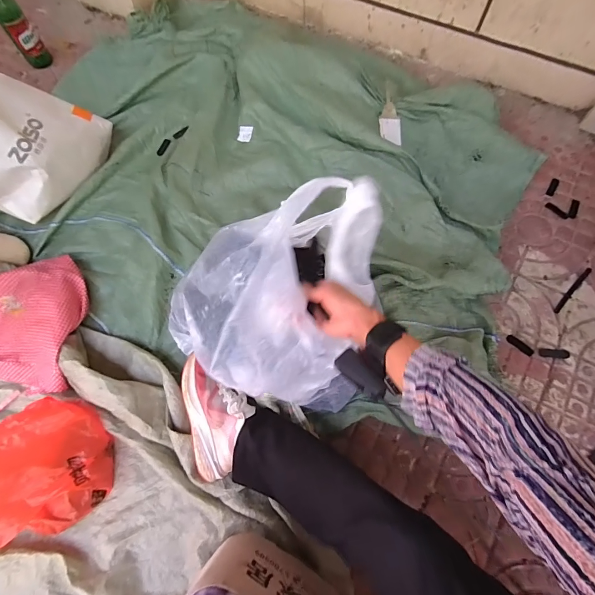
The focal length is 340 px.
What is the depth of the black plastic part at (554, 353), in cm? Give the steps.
Edge pixels: (538, 353), (570, 355)
Actual size ≈ 6.6 cm
Size in pixels = √((570 − 538)² + (355 − 353)²) = 32 px
Distance = focal length × actual size / size in pixels = 340 × 6.6 / 32 = 70.1 cm
